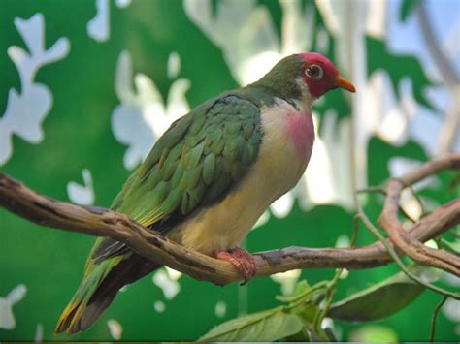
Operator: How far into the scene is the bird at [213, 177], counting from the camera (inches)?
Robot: 23.3 in or so.
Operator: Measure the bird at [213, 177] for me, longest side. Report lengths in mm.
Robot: 230 mm end to end.
